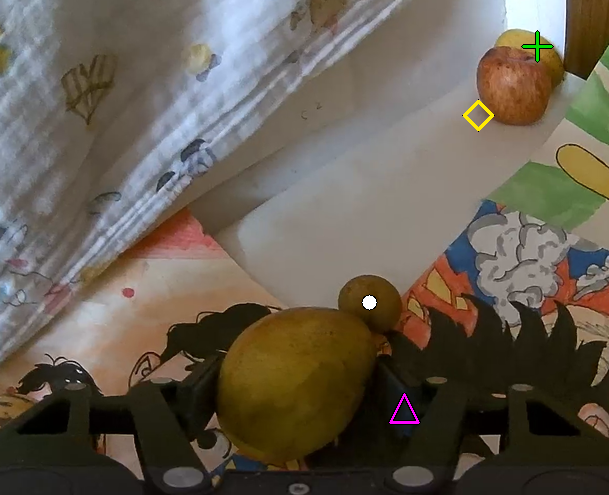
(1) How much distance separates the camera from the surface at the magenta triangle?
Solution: approximately 9.6 centimetres
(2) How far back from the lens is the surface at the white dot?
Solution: approximately 17.0 centimetres
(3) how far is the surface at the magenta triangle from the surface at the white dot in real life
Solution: approximately 7.6 centimetres
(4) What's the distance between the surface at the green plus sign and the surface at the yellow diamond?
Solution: approximately 9.9 centimetres
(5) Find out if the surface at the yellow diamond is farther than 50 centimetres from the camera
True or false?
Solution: false
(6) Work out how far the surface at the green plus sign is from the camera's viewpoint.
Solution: approximately 27.0 centimetres
